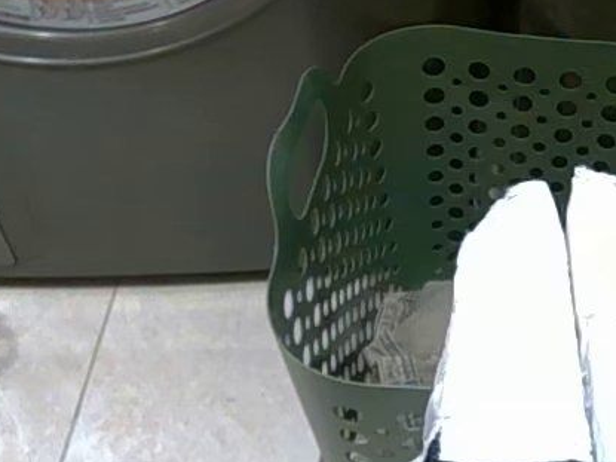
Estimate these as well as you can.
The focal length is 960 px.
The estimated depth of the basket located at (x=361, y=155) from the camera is 33 in.
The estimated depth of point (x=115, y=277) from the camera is 42 in.
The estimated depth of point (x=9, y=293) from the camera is 44 in.
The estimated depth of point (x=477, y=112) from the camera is 35 in.
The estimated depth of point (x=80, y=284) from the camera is 43 in.
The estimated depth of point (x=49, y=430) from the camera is 38 in.
